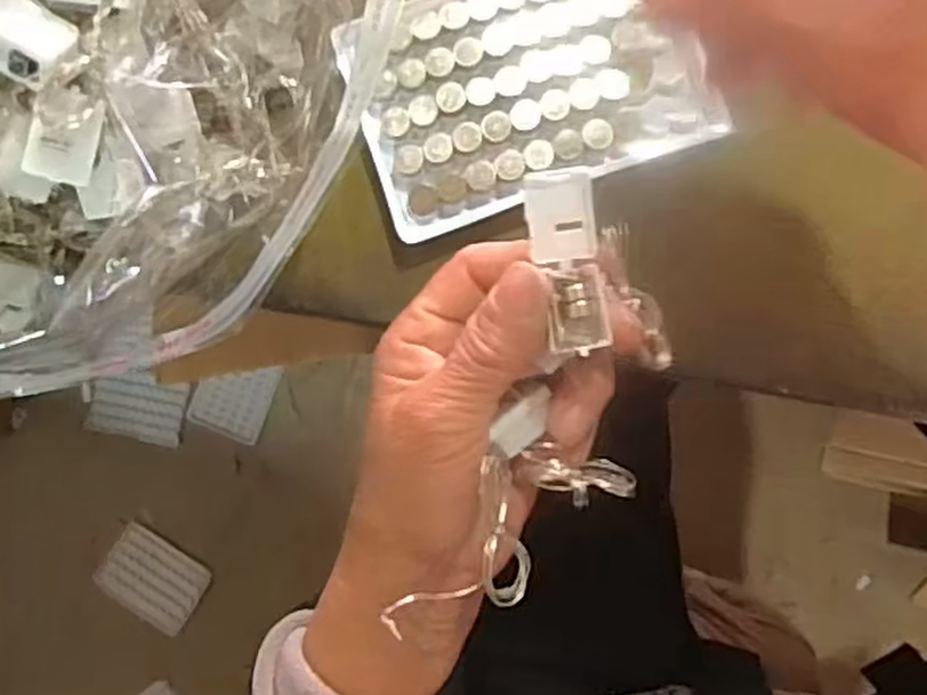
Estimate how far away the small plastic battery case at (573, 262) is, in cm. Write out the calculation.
Opposite edges: (554, 169), (578, 356)
Real size ≈ 5.7 cm
Apparent size = √((578 − 554)² + (356 − 169)²) = 189 px
Focal length ≈ 860 px
Depth = focal length × real size / apparent size = 860 × 5.7 / 189 = 25.9 cm
